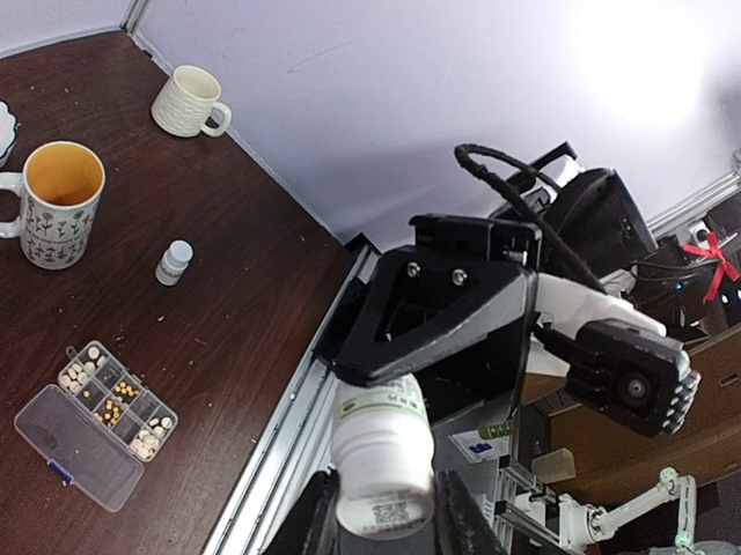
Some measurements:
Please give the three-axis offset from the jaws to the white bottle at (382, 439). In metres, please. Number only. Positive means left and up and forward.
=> (+0.001, +0.013, +0.006)
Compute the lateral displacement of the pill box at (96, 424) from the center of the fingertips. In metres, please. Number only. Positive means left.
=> +0.285
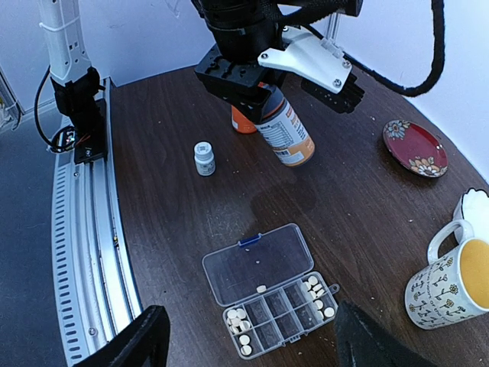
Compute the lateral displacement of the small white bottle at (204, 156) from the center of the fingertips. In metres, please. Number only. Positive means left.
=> +0.066
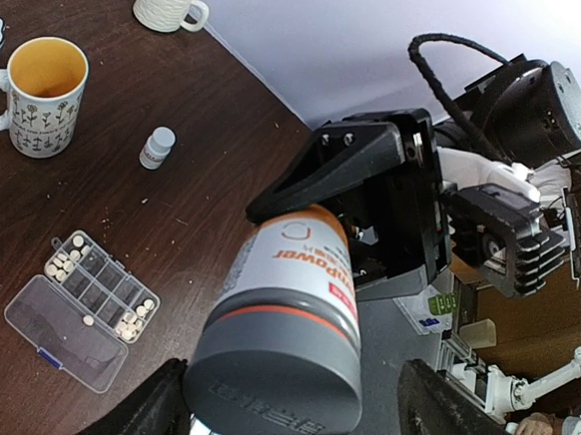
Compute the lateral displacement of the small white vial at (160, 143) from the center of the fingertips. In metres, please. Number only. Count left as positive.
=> +0.165
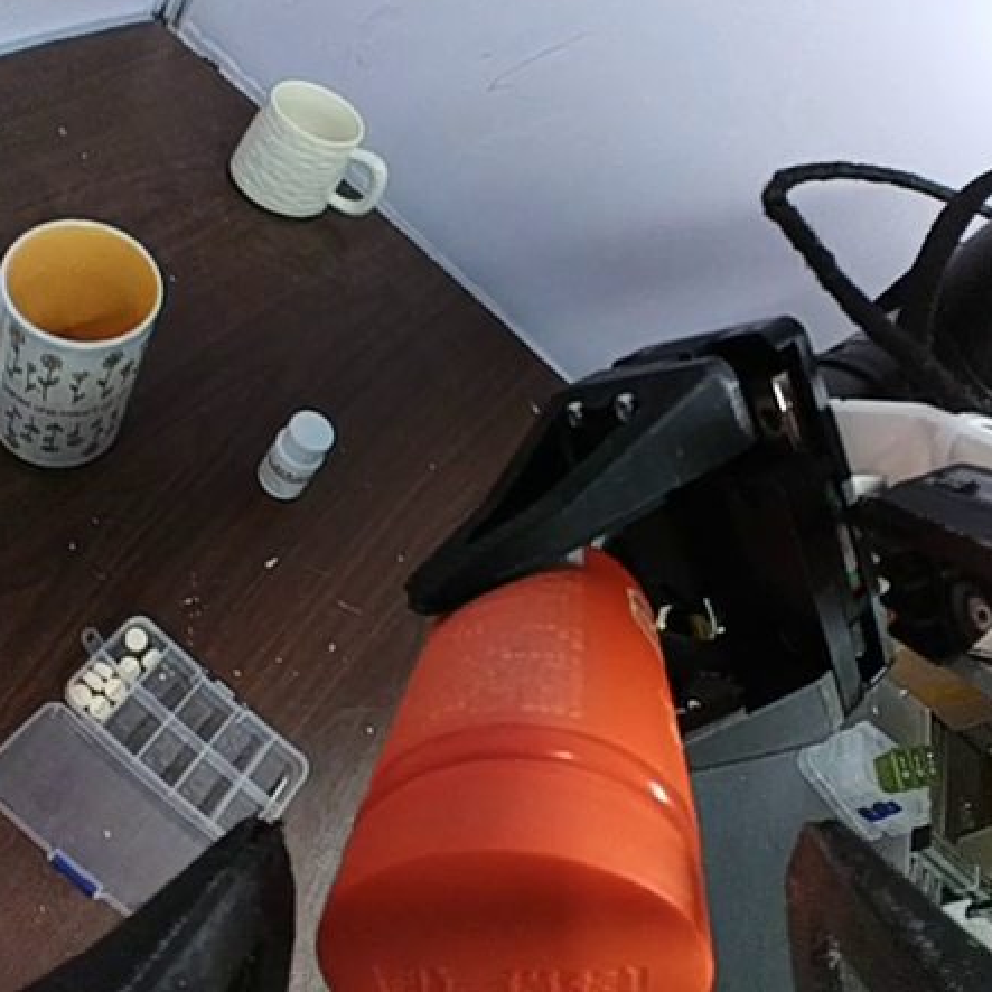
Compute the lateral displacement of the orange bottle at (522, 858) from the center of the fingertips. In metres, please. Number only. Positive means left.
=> +0.002
